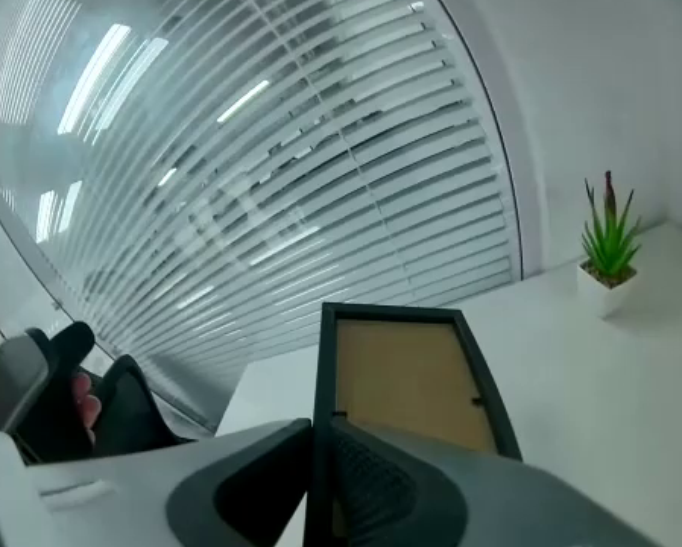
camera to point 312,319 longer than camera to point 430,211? Yes.
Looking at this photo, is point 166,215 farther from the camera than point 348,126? Yes.
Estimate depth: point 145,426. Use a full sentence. The camera's distance to point 145,426 comes out to 470 mm.
